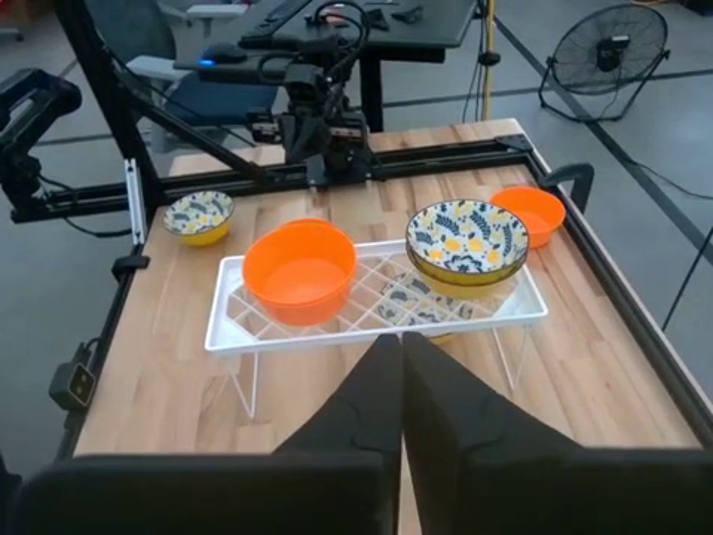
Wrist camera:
**What is the distance between the camera and pixel column 238, row 125?**
1.6 metres

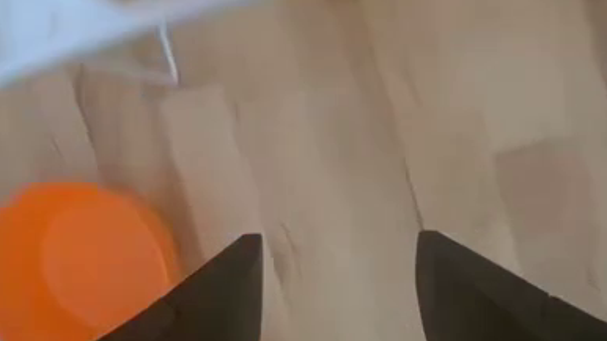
**What is the distance between the camera and pixel column 87, row 337?**
0.3 metres

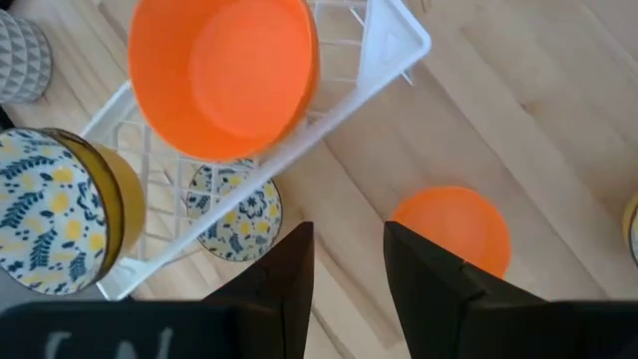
**What is the distance between the camera and pixel column 317, row 272?**
0.4 metres

